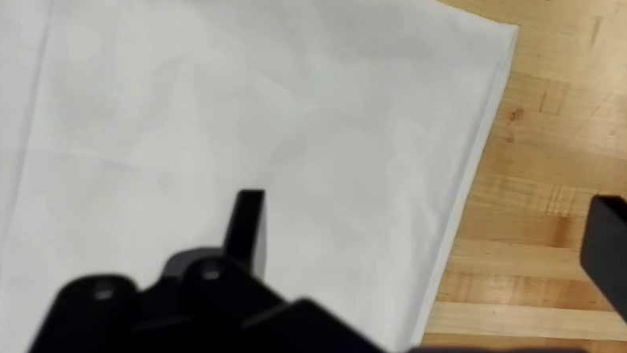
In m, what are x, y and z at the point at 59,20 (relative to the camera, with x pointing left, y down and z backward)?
(0.150, -0.092, -0.342)

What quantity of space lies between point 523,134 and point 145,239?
0.29 meters

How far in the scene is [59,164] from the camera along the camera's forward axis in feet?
1.18

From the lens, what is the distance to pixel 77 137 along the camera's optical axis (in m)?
0.36

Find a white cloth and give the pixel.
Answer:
(170, 88)

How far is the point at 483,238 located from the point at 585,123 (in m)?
0.12

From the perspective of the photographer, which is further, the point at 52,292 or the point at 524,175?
the point at 524,175

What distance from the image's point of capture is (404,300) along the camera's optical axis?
1.410 ft

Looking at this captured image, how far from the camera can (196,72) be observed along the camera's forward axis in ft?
1.21

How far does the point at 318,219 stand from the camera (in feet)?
1.34

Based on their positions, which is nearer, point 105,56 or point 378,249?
point 105,56

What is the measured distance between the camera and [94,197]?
1.217ft

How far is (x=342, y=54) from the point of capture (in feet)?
1.27

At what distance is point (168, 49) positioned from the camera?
1.188 feet

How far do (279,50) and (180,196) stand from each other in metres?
0.12

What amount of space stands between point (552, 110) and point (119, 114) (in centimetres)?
31.9

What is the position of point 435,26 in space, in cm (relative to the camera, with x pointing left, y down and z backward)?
(-8.3, -10.3, -39.4)
